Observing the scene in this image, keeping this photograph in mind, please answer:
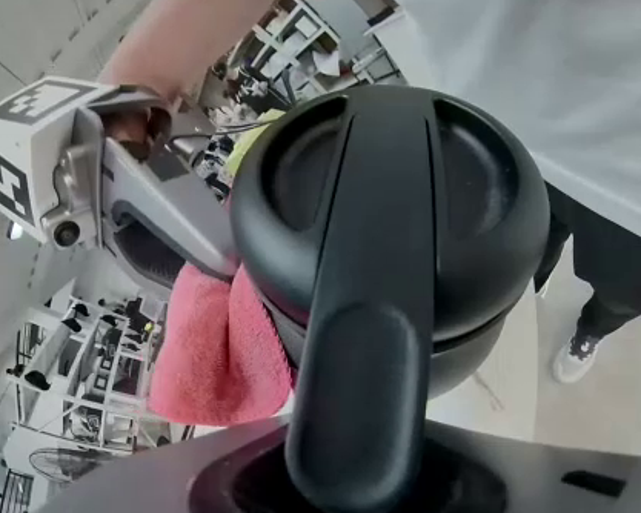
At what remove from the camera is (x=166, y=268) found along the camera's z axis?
5.31 inches

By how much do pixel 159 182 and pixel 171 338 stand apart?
77mm

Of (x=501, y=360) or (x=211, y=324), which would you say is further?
(x=501, y=360)

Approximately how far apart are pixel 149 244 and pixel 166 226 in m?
0.044

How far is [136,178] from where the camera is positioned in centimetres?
10.2

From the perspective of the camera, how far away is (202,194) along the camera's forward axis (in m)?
0.111

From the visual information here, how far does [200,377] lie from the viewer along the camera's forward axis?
0.293 ft

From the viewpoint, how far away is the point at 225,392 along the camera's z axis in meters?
0.095

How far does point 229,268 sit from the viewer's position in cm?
11.0

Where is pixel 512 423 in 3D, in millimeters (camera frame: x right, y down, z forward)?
(164, 136, 126)

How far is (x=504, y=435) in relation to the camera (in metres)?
0.125

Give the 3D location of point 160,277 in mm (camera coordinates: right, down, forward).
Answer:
(-101, 10, 132)

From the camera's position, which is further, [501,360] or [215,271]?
[501,360]

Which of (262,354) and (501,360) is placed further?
(501,360)

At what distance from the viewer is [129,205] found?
0.109m

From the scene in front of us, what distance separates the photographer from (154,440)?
1611 millimetres

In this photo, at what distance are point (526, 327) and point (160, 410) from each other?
275mm

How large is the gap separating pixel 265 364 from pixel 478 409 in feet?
0.643

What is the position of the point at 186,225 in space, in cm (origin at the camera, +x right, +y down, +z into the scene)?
(-6.2, -1.6, 10.2)
